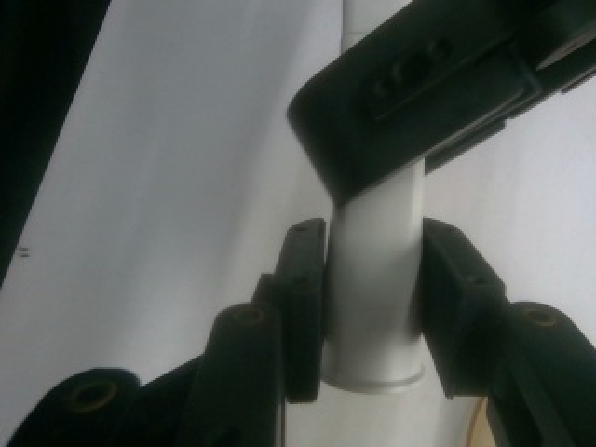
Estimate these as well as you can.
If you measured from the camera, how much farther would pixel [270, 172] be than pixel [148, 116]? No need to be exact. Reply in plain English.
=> Along the optical axis, pixel [270, 172] is offset behind pixel [148, 116] by 1 inch.
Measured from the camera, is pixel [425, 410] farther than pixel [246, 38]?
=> yes
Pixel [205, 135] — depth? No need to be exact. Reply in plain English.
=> In this image, the depth of pixel [205, 135] is roughly 6 inches.
